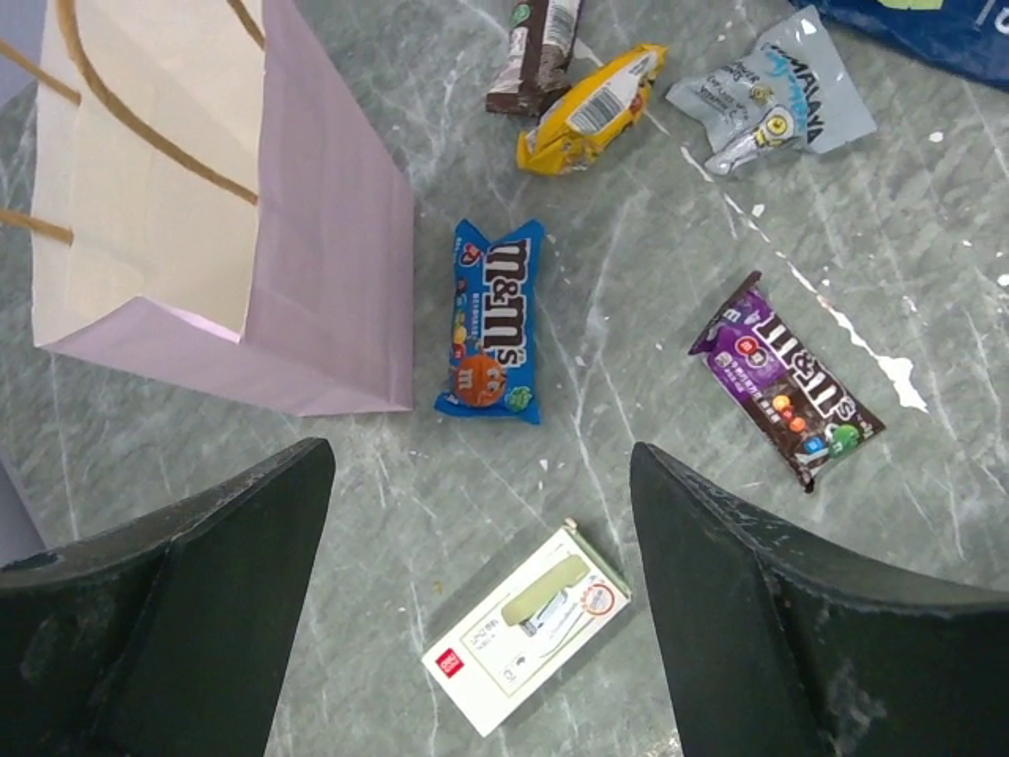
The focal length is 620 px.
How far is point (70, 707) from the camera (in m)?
0.064
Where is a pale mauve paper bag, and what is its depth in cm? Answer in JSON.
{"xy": [325, 237], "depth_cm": 26.4}
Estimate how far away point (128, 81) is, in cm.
25.9
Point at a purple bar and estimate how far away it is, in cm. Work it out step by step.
Location: (784, 380)
Edge pixels: (720, 307), (844, 454)
Size in the image = sqrt((844 - 720)**2 + (454 - 307)**2) = 192 px
Real size ~ 10.5 cm
Depth = focal length * real size / size in the image = 620 * 10.5 / 192 = 33.9 cm
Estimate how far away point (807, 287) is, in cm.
36.9
